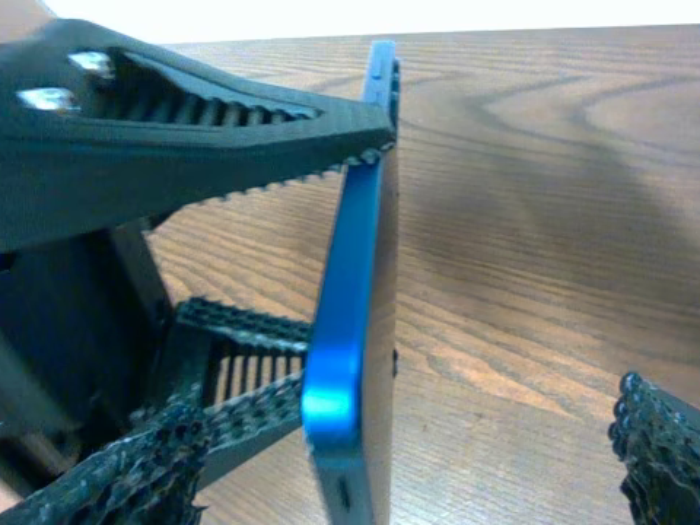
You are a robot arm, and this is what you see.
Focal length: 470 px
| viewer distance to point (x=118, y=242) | 5 inches |
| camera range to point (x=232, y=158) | 3 inches |
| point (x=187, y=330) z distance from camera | 7 inches |
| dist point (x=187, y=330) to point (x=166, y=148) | 4 inches |
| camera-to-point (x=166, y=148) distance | 3 inches |
